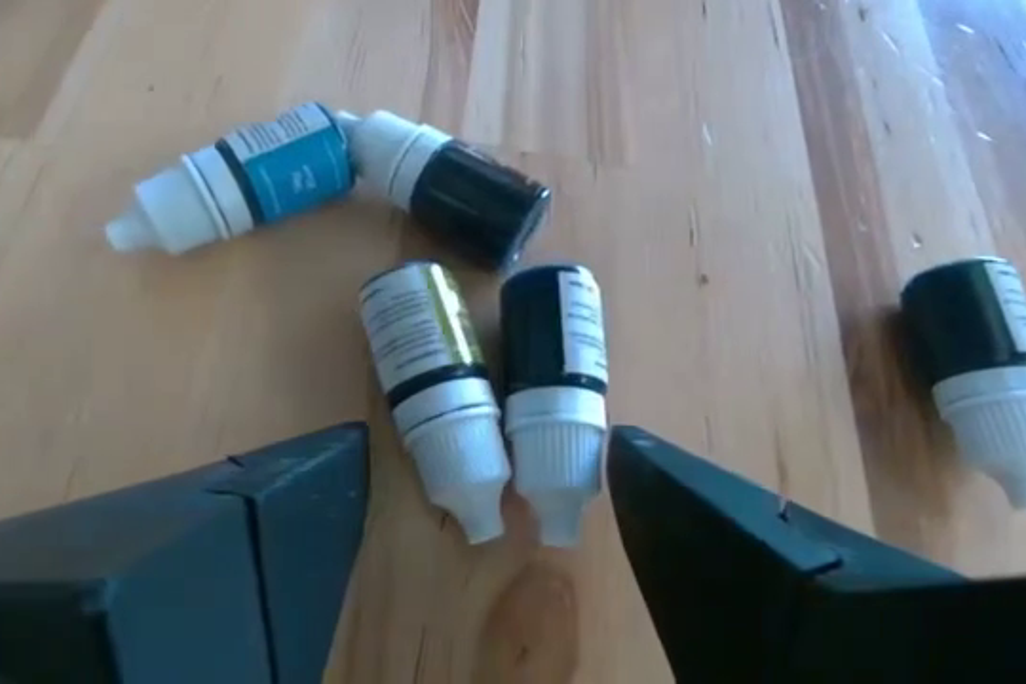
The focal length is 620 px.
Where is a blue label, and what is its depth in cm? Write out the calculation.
Pixel: (289, 151)
Opposite edges: (246, 178), (344, 142)
Apparent size = √((344 - 246)² + (178 - 142)²) = 104 px
True size ≈ 2.1 cm
Depth = focal length × true size / apparent size = 620 × 2.1 / 104 = 12.5 cm
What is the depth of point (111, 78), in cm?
14.6
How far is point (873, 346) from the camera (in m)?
0.134
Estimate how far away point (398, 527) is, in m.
0.110
